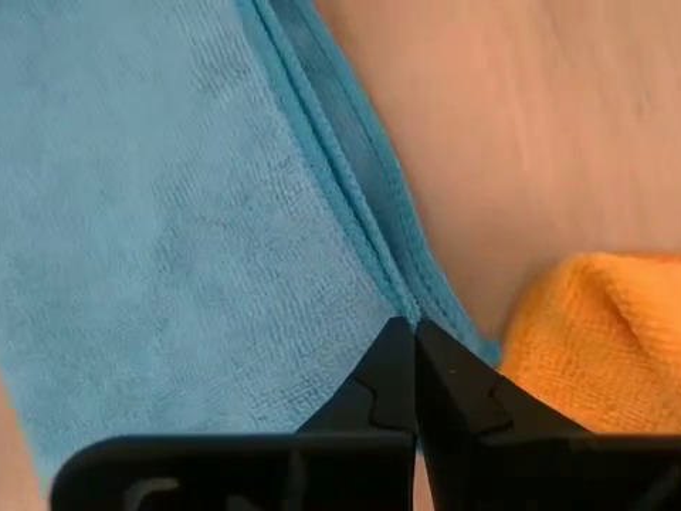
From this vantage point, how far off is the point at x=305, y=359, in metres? ~0.134m
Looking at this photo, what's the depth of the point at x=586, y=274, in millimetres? ~109mm
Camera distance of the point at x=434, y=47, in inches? ~5.2in
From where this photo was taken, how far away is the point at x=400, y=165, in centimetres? ~13.5cm
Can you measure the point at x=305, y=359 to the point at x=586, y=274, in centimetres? ~7.9cm
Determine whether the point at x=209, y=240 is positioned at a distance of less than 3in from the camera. no
